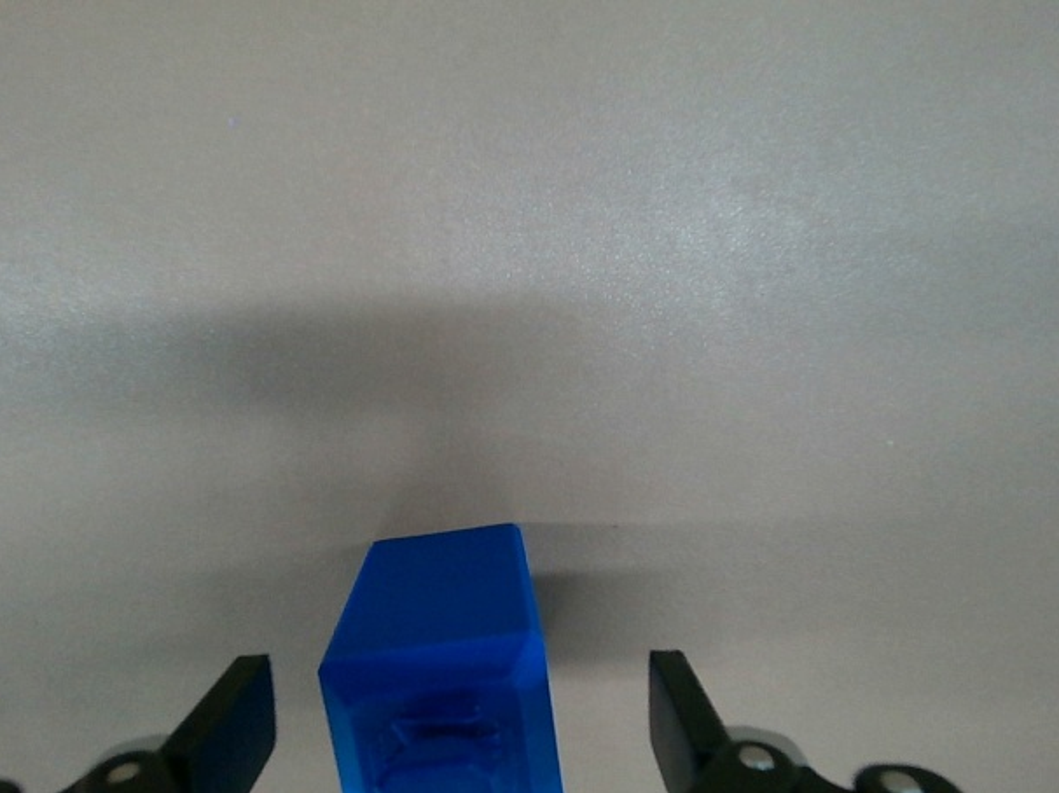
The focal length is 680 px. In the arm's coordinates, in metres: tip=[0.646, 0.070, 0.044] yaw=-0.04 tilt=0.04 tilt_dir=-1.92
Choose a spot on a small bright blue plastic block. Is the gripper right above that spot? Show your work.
Small bright blue plastic block: pixel (434, 673)
Going straight down, the gripper lands at: (467, 651)
Gap right in the picture ≈ -0.005 m
Gap up in the picture ≈ 0.005 m, ignoring height (the point only appears below the landing spot because of the viewpoint)
Picture right, in the arm's axes = (cos(yaw), sin(yaw)) = (cos(-0.04), sin(-0.04)) = (0.999, -0.040)
Picture up, in the arm's axes = (-sin(yaw), cos(yaw)) = (0.040, 0.999)
Move = gap right × picture right + gap up × picture up = -0.005 × (0.999, -0.040) + 0.005 × (0.040, 0.999) = (-0.005, 0.005) m
Goal = tip + move = (0.646, 0.070) + (-0.005, 0.005) = (0.641, 0.075) m
Length of the move = √((-0.005)² + 0.005²) = 0.007 m
Lined up (within 0.02 m)? 0.007 < 0.02, so yes
